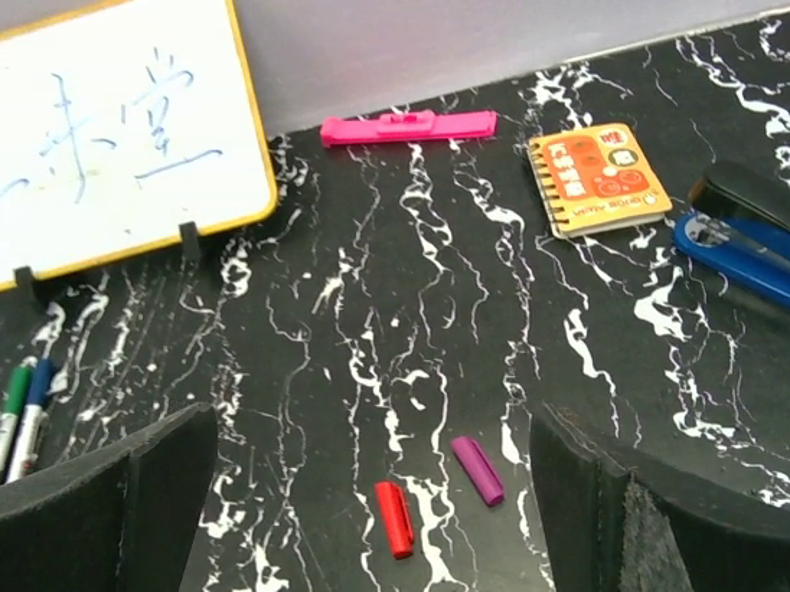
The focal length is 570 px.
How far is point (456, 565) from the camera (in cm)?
30.4
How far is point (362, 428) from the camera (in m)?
0.36
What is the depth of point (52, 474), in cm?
9.3
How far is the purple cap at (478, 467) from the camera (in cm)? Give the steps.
True size: about 4.2 cm
Edge pixels: (460, 438), (500, 502)
Size in the image = sqrt((500 - 460)^2 + (502 - 438)^2) = 75 px
Distance = focal length * true size / size in the image = 570 * 4.2 / 75 = 31.9 cm
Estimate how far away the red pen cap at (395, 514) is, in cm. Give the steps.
True size: about 4.3 cm
Edge pixels: (387, 481), (406, 557)
Size in the image = sqrt((406 - 387)^2 + (557 - 481)^2) = 78 px
Distance = focal length * true size / size in the image = 570 * 4.3 / 78 = 31.4 cm
